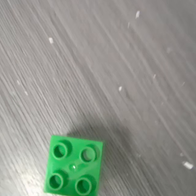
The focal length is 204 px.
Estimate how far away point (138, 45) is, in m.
0.160
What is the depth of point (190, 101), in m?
0.152
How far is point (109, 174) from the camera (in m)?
0.152
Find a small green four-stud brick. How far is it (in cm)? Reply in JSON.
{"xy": [73, 167], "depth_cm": 11.7}
